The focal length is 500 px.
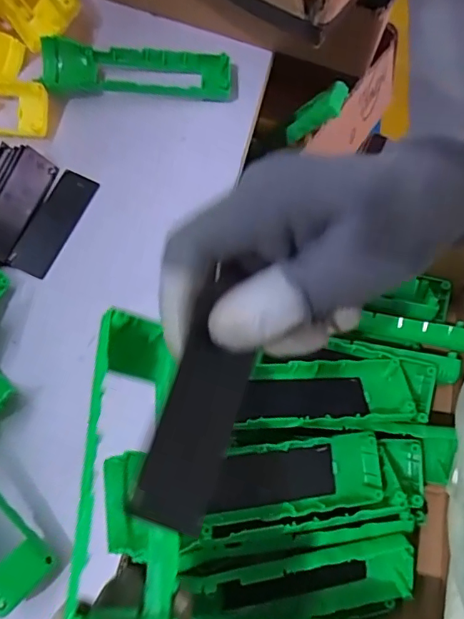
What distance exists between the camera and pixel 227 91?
42.4 centimetres

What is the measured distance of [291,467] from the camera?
31.8cm

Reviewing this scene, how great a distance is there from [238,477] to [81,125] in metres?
0.298

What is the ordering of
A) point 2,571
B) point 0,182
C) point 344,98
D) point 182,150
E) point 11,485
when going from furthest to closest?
point 344,98 → point 182,150 → point 0,182 → point 11,485 → point 2,571

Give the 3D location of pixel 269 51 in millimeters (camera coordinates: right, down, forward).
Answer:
(34, -234, 459)

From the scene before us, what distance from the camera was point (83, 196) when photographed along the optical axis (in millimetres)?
403

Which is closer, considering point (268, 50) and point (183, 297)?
point (183, 297)

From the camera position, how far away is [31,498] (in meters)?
0.326

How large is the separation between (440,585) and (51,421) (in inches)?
11.12

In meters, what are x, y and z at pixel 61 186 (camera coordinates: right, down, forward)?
(-0.136, -0.097, 0.402)

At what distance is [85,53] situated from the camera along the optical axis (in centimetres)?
42.4

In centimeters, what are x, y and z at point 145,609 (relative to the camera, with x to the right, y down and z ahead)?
(-3.3, 11.5, 19.3)

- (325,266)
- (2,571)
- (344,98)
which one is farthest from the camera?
(344,98)

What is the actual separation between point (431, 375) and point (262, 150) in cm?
38.6

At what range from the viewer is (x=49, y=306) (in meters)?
0.370

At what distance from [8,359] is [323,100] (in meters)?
0.372

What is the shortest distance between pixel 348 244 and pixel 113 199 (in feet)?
0.925

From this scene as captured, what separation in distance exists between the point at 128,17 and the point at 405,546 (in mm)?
487

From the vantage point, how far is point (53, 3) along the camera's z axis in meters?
0.410

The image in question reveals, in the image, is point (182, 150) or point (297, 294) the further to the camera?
point (182, 150)

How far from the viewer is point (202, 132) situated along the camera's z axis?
44.0cm

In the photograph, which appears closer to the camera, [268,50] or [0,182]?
[0,182]

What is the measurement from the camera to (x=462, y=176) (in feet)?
0.626
